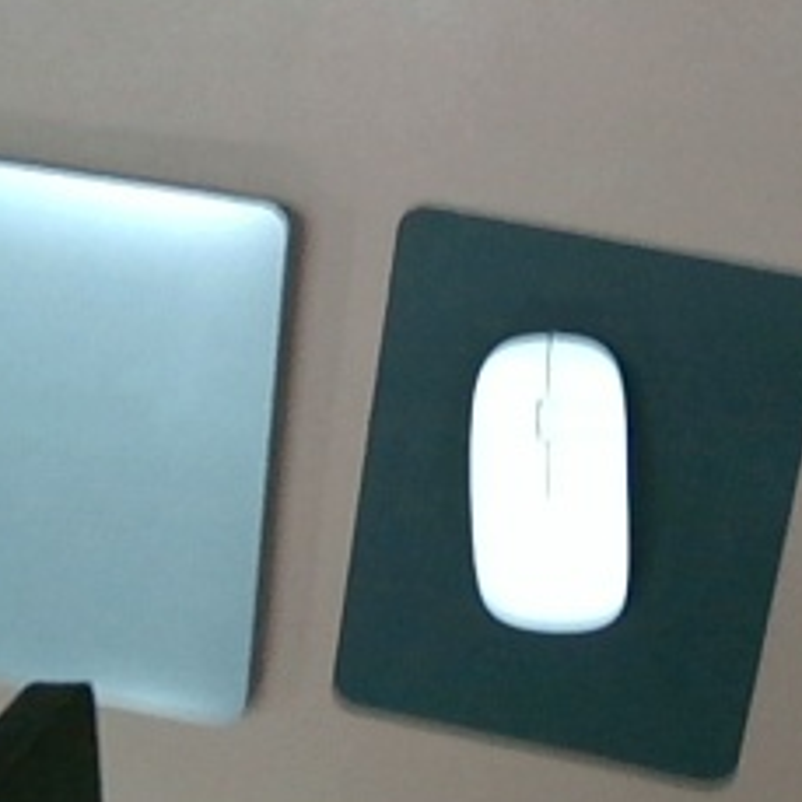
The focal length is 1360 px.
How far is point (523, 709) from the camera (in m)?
0.54
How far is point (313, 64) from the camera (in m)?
0.50
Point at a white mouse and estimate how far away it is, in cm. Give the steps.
Position in the image: (551, 544)
Edges: (544, 334), (552, 631)
Size in the image = sqrt((552 - 544)**2 + (631 - 334)**2) = 297 px
Real size ~ 11.2 cm
Distance = focal length * real size / size in the image = 1360 * 11.2 / 297 = 51.3 cm
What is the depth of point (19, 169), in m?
0.51
